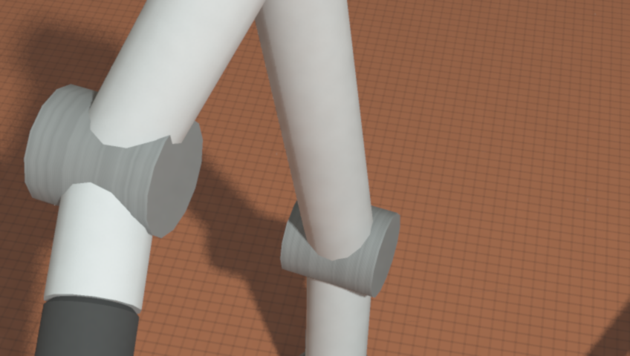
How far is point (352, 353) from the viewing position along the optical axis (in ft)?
2.72

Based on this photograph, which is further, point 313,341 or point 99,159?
point 313,341

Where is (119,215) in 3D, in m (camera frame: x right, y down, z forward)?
(-0.088, 0.017, 0.525)

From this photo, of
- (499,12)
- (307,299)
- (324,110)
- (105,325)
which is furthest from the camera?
(499,12)

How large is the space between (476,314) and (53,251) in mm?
524

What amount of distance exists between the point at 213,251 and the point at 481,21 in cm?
43.6

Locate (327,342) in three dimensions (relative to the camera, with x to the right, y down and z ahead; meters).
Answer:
(0.009, 0.115, 0.818)

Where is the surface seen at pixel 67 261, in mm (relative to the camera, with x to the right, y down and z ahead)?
(-110, 37, 519)

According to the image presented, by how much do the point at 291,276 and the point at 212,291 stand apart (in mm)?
70

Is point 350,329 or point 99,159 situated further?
point 350,329

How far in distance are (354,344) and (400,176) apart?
0.997ft

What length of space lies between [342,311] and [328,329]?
0.075 feet

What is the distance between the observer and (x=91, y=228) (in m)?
0.52

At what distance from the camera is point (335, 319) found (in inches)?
31.46

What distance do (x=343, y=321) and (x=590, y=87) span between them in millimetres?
513

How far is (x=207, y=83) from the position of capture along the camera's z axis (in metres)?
0.51

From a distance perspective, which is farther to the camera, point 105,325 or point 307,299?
point 307,299

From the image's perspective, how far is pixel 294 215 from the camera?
75.8 centimetres

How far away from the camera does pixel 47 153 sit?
1.745ft

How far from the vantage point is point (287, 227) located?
75.6 cm

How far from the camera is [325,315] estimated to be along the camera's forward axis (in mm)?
799

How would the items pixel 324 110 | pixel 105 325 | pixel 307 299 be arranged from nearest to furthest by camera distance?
pixel 105 325 < pixel 324 110 < pixel 307 299

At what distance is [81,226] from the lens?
0.52 meters
